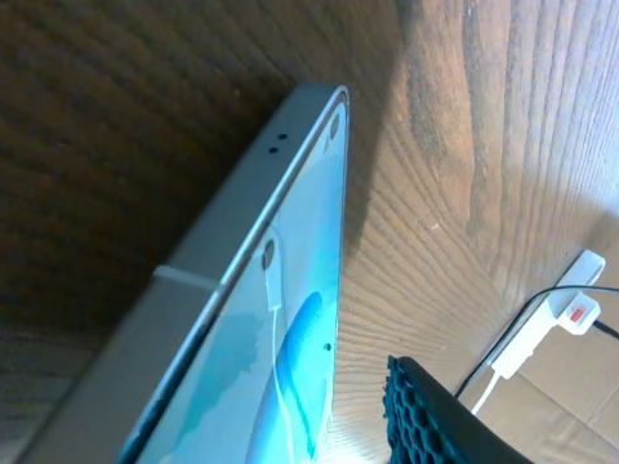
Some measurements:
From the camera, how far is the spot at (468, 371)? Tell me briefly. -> 46.0 centimeters, roughly.
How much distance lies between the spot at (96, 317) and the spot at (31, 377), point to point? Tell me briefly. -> About 1.3 centimeters.
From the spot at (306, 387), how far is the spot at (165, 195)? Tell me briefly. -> Estimated: 6.2 centimeters.
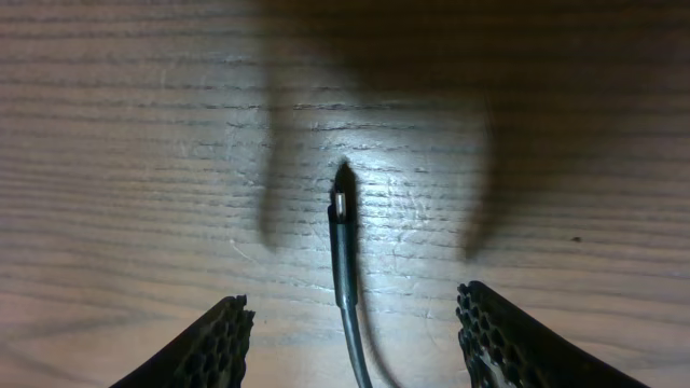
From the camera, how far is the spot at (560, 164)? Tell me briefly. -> 8.2 centimeters, roughly.
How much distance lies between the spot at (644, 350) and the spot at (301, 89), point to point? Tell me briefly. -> About 13.9 centimeters.
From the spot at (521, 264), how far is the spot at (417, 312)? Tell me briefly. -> Estimated: 3.7 centimeters.
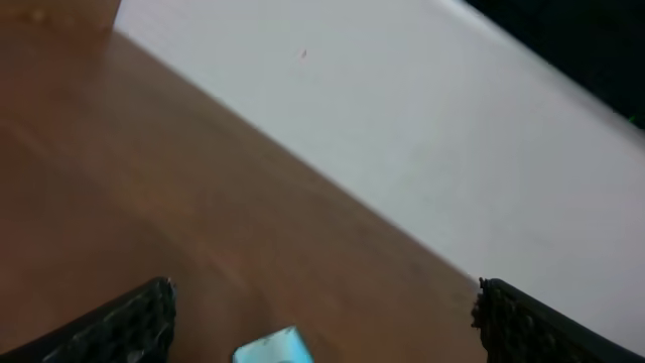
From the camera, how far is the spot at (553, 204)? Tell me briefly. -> 58.0 centimeters, roughly.
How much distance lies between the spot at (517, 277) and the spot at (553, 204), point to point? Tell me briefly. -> About 16.3 centimeters.
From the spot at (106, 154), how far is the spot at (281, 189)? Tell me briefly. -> Estimated: 23.3 centimeters.
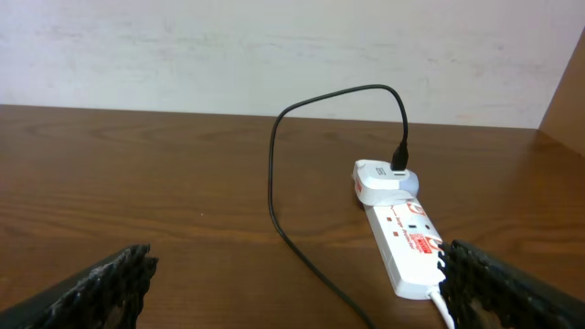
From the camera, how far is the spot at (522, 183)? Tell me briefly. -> 44.7 centimeters, roughly.
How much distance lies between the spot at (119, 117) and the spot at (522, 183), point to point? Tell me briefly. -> About 71.3 centimeters.
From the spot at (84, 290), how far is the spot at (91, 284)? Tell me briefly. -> Estimated: 0.2 centimeters.
